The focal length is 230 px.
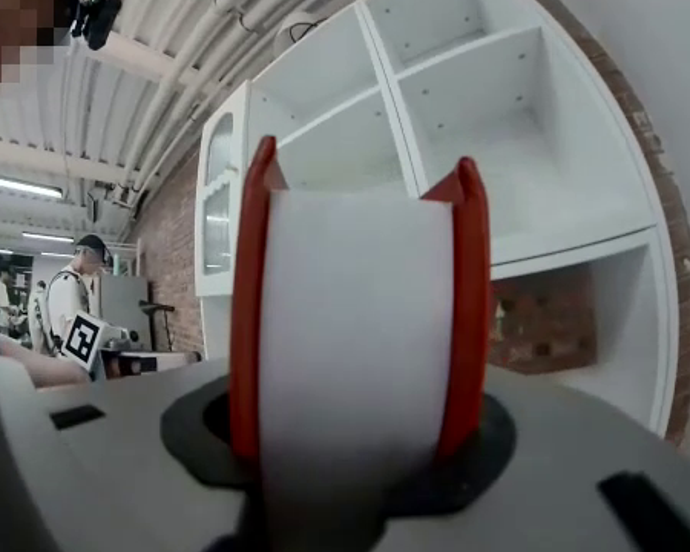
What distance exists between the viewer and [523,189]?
15.59 inches

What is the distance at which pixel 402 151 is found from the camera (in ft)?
1.005

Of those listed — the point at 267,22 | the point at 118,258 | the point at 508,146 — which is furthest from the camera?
the point at 118,258

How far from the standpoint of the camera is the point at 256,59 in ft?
3.010

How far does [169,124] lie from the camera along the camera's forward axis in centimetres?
123.8

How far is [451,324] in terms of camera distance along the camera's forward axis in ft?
0.227

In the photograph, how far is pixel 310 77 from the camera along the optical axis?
540 millimetres

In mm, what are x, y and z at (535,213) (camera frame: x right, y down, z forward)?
(396, -112, 391)

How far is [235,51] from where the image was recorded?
0.834 m

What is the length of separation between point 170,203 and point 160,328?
4.139 feet

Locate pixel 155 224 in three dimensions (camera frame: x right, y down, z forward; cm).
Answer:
(-214.7, -50.5, 211.6)

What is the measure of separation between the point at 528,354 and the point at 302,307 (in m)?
0.627

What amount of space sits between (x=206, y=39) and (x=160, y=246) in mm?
1956

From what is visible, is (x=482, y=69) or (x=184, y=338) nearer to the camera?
(x=482, y=69)

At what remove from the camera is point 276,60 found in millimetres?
465

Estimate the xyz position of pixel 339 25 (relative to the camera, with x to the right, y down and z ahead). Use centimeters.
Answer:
(-0.6, -62.0, 37.5)

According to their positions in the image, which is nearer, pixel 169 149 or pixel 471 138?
pixel 471 138

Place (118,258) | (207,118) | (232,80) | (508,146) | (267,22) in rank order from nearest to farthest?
(508,146)
(267,22)
(232,80)
(207,118)
(118,258)

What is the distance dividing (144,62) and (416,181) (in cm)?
194.5

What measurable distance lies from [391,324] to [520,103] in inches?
23.19

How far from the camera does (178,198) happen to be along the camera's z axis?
5.510 ft

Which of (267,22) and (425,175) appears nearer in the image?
(425,175)

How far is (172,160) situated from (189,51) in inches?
53.93
